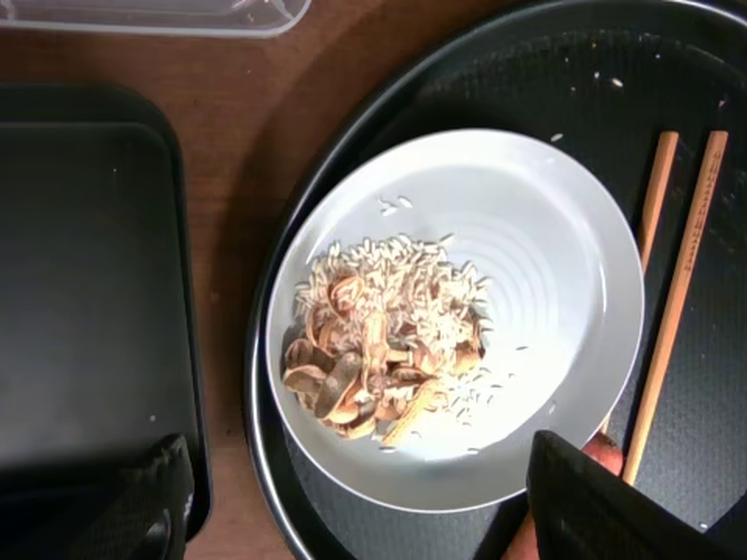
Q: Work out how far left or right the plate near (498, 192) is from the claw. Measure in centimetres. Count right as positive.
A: +6.4
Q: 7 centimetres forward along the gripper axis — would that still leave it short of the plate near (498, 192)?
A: Yes.
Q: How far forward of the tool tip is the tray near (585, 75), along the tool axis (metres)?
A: 0.190
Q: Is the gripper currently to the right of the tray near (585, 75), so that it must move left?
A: No.
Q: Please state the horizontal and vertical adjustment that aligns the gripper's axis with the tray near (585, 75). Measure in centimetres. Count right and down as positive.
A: (+10.7, -5.5)
